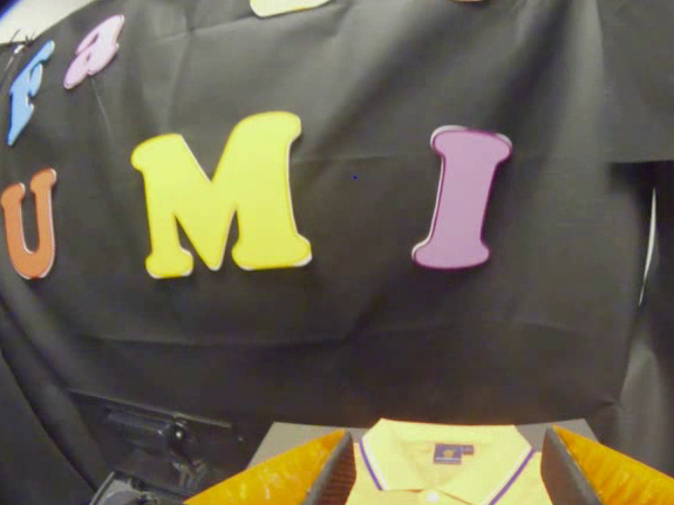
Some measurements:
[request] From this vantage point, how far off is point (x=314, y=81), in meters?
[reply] Measured from the camera, point (x=314, y=81) is 0.616 m away.
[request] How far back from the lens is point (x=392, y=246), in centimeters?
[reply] The depth of point (x=392, y=246) is 65.6 cm.
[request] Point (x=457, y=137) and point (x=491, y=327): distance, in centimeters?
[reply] The 3D distance between point (x=457, y=137) and point (x=491, y=327) comes to 40.8 cm.
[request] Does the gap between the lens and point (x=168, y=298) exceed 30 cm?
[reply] yep
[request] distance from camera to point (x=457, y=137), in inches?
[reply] In this image, the depth of point (x=457, y=137) is roughly 23.5 in.
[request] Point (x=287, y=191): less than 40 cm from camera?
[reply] nope
